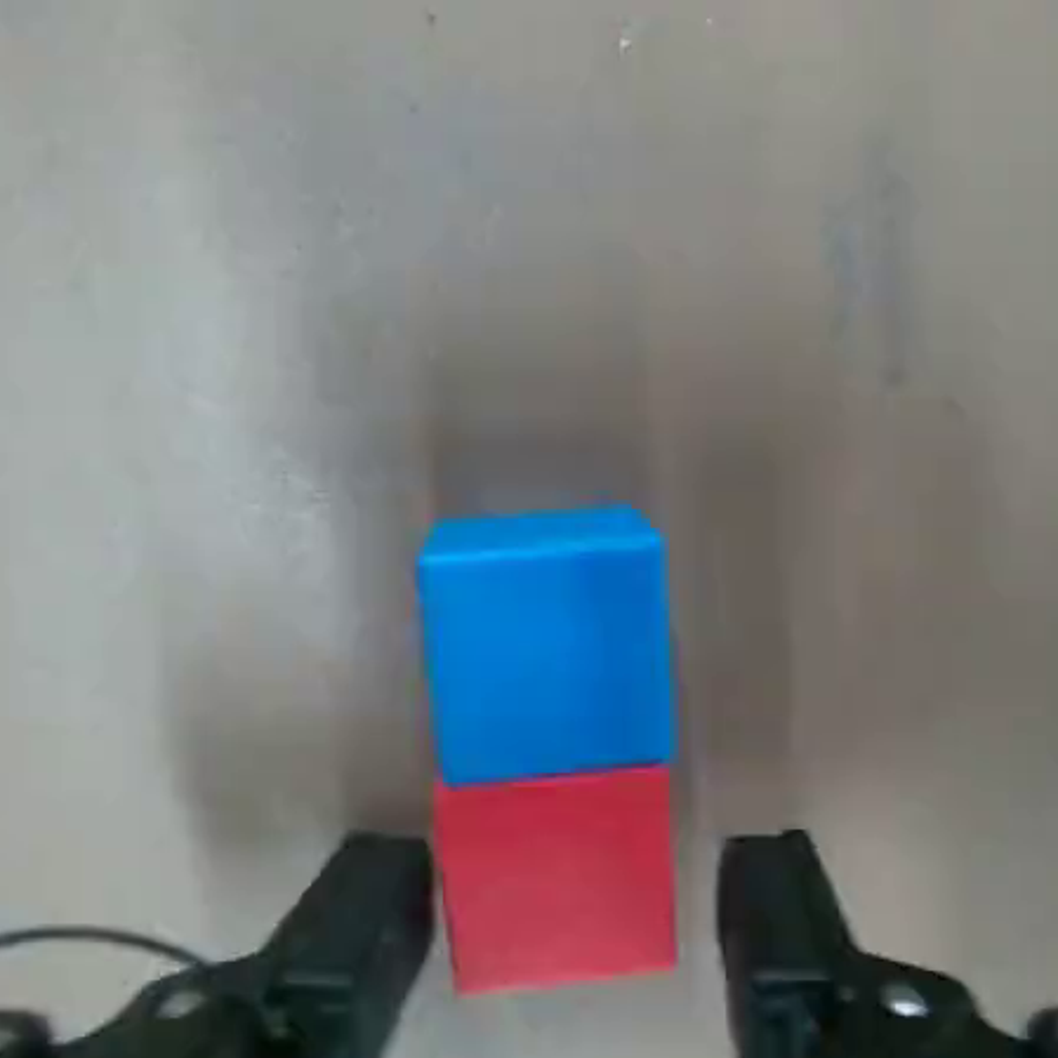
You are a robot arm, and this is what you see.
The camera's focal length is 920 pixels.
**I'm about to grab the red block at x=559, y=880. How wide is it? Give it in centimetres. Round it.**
3 cm

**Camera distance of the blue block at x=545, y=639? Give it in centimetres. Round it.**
13 cm

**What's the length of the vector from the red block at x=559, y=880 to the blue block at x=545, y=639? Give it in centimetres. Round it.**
4 cm

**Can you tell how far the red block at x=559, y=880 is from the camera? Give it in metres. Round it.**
0.14 m

